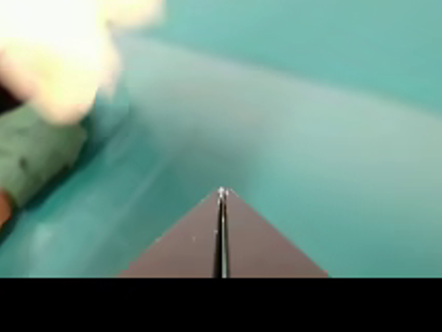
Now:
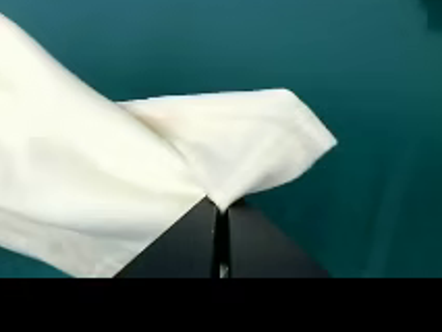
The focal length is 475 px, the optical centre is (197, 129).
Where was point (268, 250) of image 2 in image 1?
on the gripper
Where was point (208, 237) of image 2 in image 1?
on the gripper
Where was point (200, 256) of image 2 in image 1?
on the gripper
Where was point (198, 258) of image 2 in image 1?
on the gripper
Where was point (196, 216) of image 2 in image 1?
on the gripper
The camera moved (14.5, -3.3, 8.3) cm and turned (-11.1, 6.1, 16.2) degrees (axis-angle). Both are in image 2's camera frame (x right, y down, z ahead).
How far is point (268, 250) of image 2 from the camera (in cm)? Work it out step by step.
Match in image 1: it moves with the camera, so can't triangulate
Estimated depth ~ 11.7 cm
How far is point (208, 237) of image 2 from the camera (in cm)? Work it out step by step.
Match in image 1: it moves with the camera, so can't triangulate
Estimated depth ~ 12.8 cm
